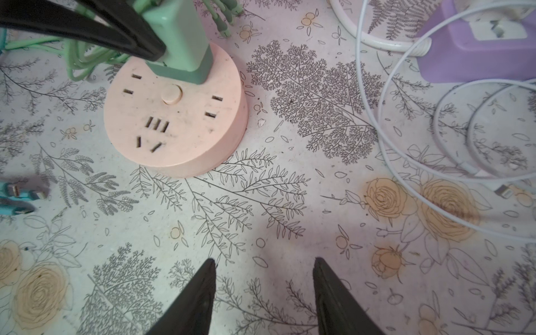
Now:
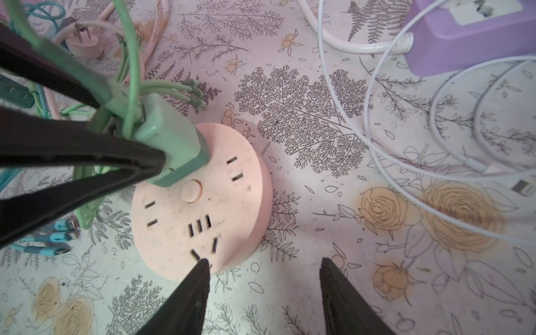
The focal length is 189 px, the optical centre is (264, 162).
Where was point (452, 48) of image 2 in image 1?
[464, 60]
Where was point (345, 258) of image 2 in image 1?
[348, 239]
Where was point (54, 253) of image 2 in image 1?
[13, 212]
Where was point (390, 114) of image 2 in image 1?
[400, 112]
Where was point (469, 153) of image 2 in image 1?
[460, 158]
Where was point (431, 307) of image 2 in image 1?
[417, 285]
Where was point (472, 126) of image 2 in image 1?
[466, 135]
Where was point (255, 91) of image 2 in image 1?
[270, 66]
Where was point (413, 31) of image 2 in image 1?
[432, 37]
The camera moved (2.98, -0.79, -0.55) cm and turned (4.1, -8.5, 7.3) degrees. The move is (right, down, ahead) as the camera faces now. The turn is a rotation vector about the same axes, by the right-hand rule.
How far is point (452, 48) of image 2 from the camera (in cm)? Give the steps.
Match in image 1: (464, 60)
Lens distortion: small, but non-square pixels can throw off triangulation
Depth by eye ≈ 12.3 cm
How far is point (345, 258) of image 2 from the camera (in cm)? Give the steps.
Match in image 1: (348, 239)
Lens distortion: small, but non-square pixels can throw off triangulation
Depth by eye ≈ 11.9 cm
